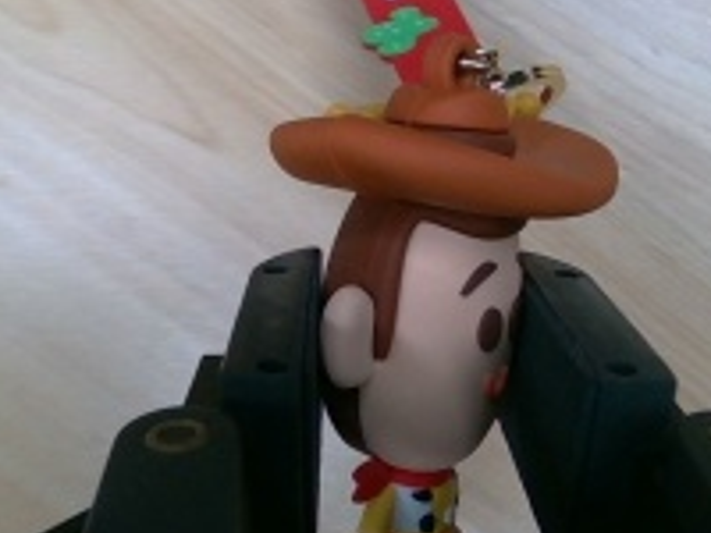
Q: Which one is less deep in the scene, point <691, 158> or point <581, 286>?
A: Point <581, 286>.
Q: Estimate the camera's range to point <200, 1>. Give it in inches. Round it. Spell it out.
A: Seven inches.
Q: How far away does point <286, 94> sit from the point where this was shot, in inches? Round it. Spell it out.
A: Seven inches.
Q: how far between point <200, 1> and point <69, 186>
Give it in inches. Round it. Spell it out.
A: Two inches.
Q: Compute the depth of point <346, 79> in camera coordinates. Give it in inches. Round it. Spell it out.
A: Seven inches.
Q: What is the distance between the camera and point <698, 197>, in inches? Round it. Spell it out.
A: Seven inches.
